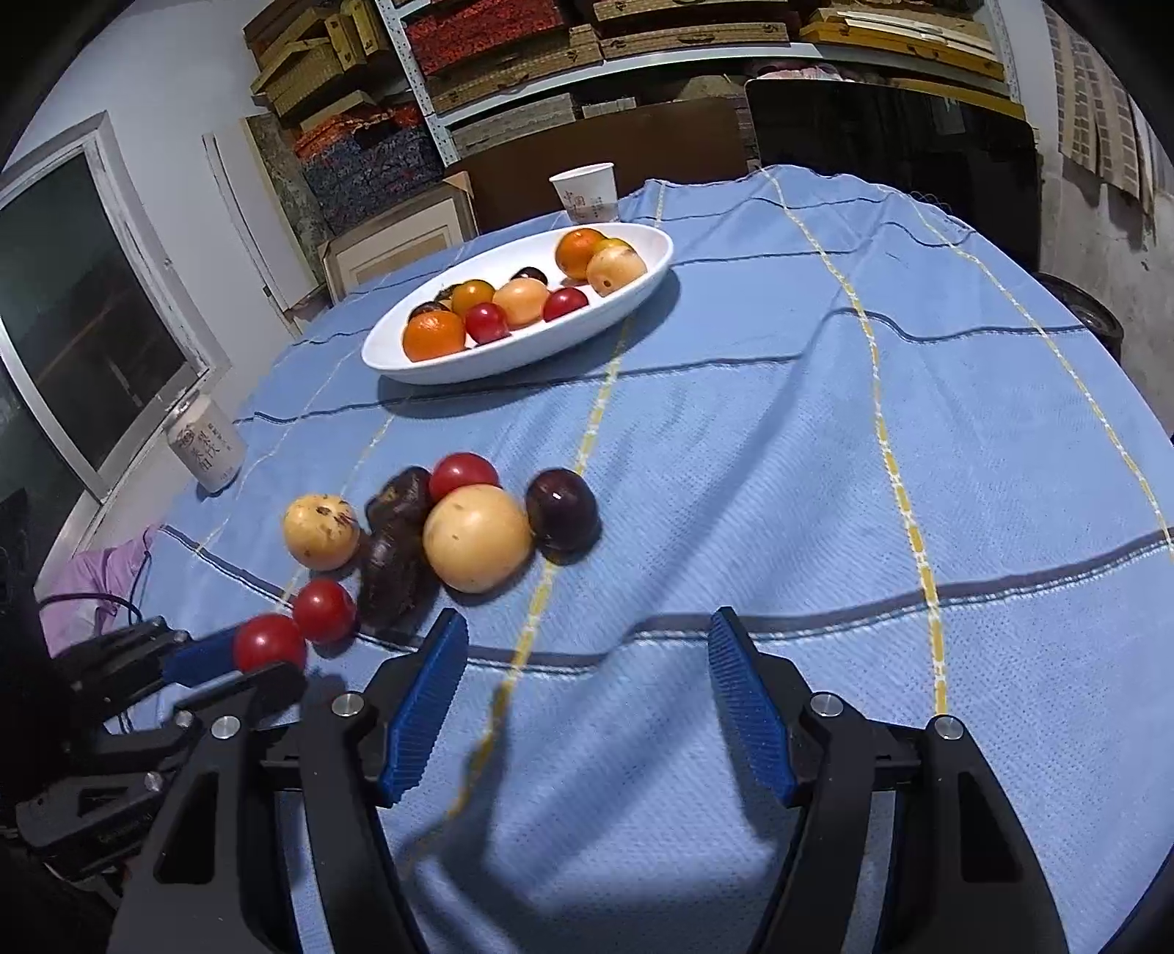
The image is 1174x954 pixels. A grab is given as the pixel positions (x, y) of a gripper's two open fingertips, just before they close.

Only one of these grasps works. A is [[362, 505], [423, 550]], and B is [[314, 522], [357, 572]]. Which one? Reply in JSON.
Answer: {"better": "B", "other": "slips"}

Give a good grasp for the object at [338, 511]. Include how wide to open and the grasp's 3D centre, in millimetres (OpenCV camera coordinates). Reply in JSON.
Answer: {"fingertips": [[285, 559], [387, 539]], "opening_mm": 78, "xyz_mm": [-132, 26, 203]}

